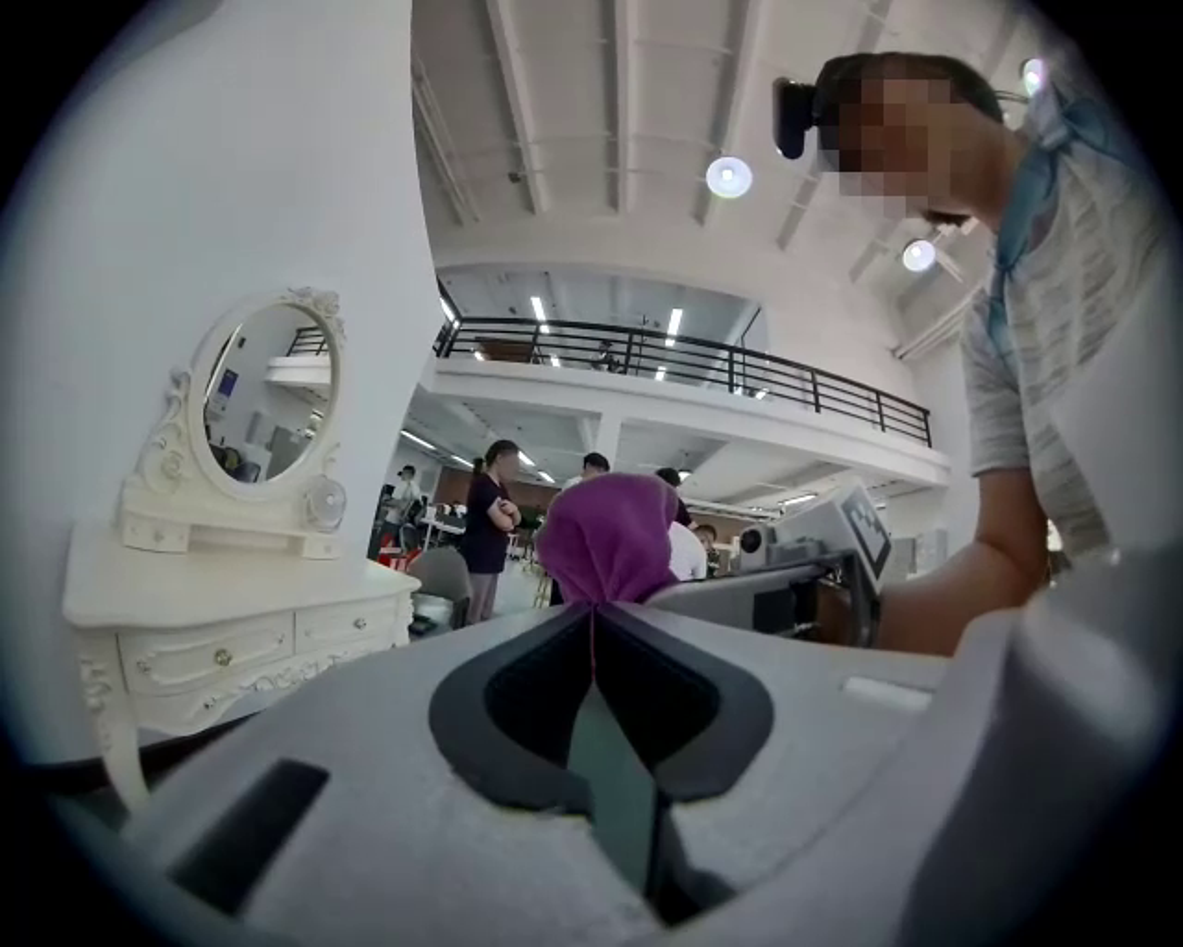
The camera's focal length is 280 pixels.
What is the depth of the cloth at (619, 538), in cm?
12.7
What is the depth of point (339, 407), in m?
0.82
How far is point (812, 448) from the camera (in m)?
2.75
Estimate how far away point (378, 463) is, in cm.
108.4
